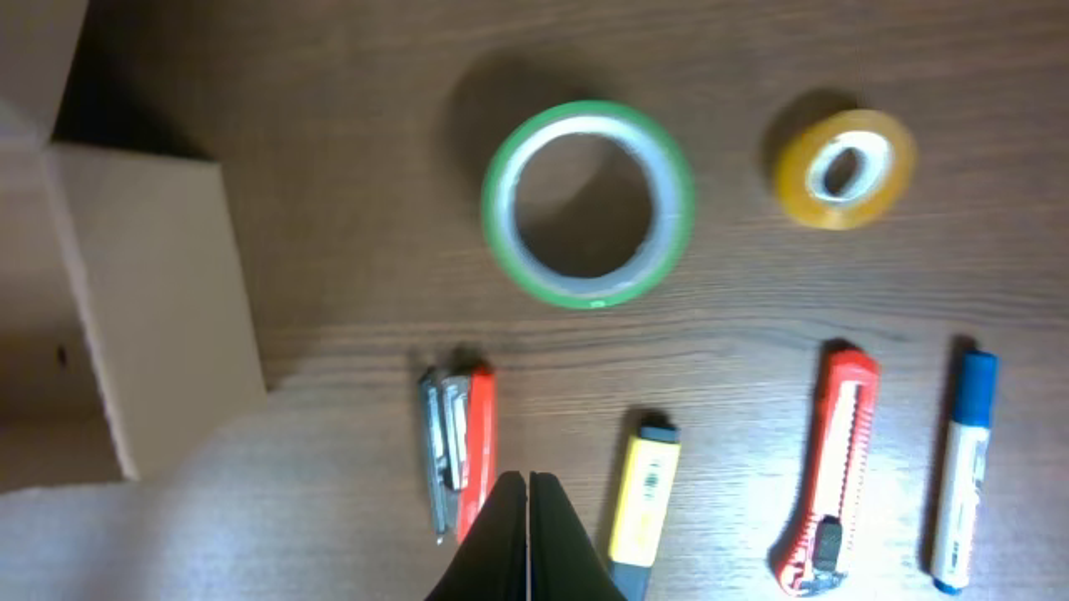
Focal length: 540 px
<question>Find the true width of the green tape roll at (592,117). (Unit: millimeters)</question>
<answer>Something like 91 millimeters.</answer>
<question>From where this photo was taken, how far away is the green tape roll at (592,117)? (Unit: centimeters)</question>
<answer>Maybe 23.0 centimeters.</answer>
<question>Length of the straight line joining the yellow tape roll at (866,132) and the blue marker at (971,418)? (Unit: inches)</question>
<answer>About 6.3 inches apart.</answer>
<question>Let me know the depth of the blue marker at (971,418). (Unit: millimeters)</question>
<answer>Looks like 280 millimeters.</answer>
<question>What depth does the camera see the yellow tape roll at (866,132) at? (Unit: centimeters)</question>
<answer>25.3 centimeters or so.</answer>
